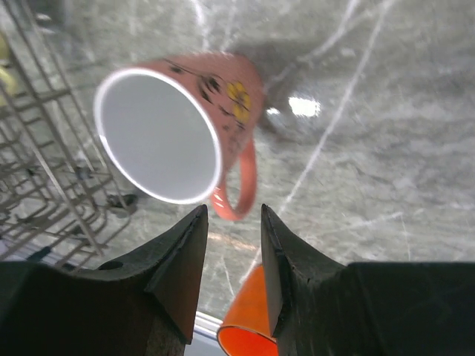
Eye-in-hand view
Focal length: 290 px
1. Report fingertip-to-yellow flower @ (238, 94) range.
0.066 m
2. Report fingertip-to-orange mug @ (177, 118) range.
0.080 m
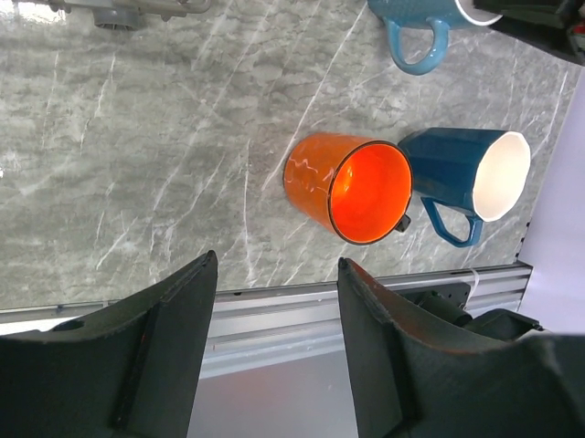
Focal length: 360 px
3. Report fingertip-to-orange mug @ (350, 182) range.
0.227 m
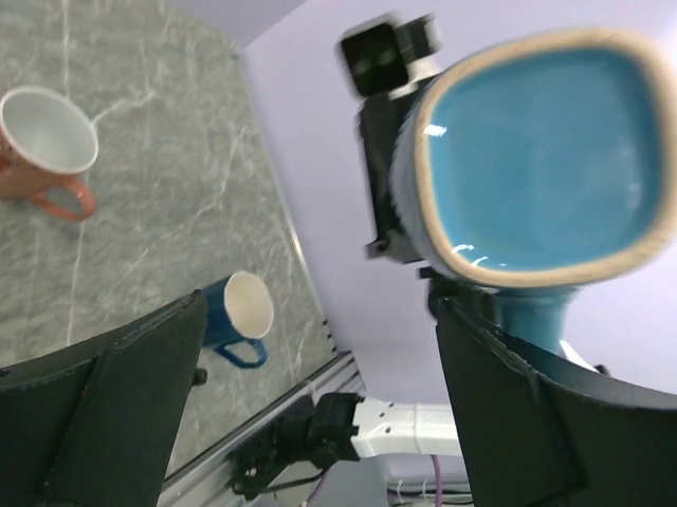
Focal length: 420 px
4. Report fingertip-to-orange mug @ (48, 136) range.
0.394 m
